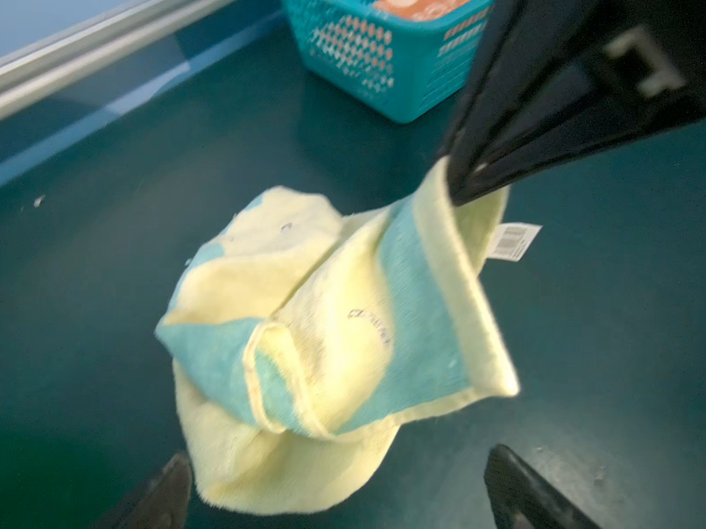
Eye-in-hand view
Ranking pixel <335, 426> and pixel <82, 401> by depth, the farther comes out as pixel <82, 401>.
Comparing pixel <11, 65> with pixel <528, 455>, the nearer to the camera is pixel <528, 455>.
The camera is separated from pixel <151, 147> by 331 mm.
The range from the camera to pixel <135, 321> is 227 mm.
Measured from the camera, pixel <87, 357> is 212 mm away.
